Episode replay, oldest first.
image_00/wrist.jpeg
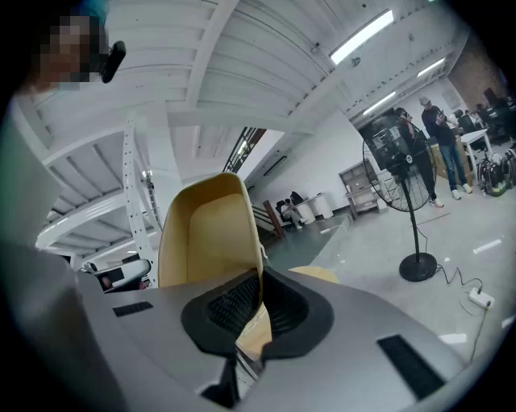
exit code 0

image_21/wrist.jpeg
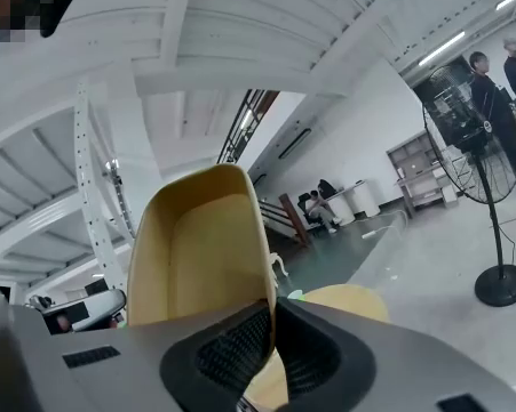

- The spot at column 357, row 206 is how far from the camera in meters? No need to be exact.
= 4.1
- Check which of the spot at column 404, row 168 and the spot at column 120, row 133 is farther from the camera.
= spot at column 404, row 168
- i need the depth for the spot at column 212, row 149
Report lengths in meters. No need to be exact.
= 8.4
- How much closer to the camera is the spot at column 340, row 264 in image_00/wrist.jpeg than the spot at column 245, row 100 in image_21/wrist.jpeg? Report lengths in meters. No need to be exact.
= 2.5
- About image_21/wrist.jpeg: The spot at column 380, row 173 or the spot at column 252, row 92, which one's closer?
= spot at column 380, row 173
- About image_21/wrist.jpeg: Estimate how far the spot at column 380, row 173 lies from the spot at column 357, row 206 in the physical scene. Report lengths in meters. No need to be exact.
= 1.1
